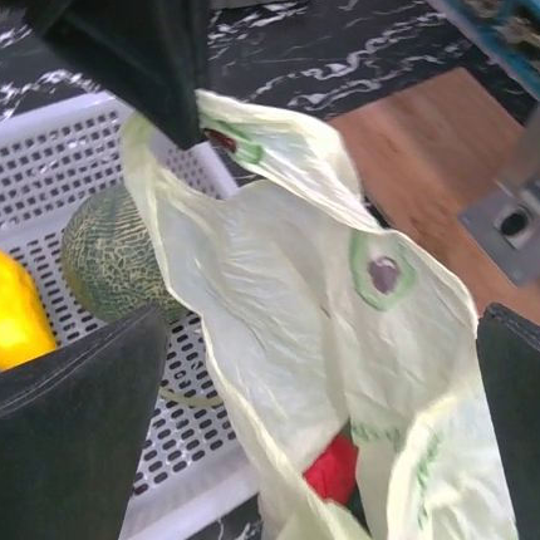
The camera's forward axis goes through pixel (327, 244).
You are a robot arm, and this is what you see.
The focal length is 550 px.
Express the location of the green melon relative to the camera as a 3D vector in inches, with the axes being x forward, y left, z up.
=> (15.1, 5.9, -0.9)
